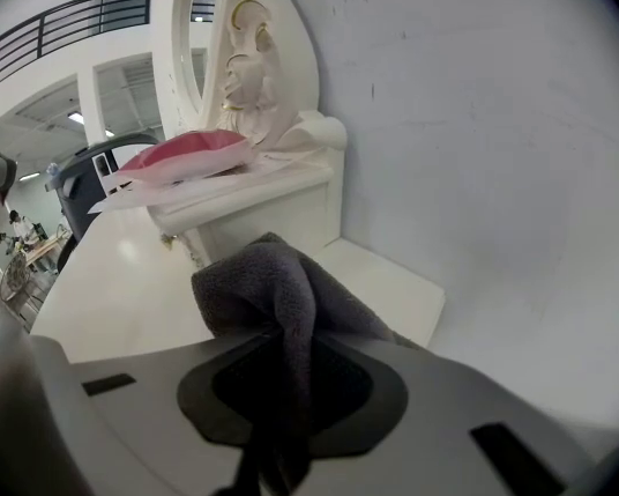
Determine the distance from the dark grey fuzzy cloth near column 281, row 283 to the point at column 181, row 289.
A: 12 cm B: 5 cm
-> A
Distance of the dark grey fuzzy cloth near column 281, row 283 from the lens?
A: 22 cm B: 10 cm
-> B
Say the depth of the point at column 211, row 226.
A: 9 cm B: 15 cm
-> A
